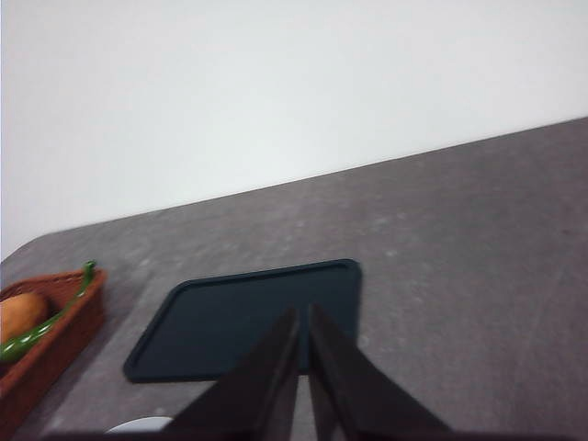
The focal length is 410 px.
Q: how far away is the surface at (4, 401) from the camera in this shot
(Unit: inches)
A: 16.5 inches
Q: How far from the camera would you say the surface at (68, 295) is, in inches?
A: 22.9 inches
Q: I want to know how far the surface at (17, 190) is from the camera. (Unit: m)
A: 0.925 meters
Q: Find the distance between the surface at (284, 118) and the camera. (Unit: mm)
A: 732 millimeters
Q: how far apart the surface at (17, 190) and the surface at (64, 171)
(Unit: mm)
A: 147 millimeters
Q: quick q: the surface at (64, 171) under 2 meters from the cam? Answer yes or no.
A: yes
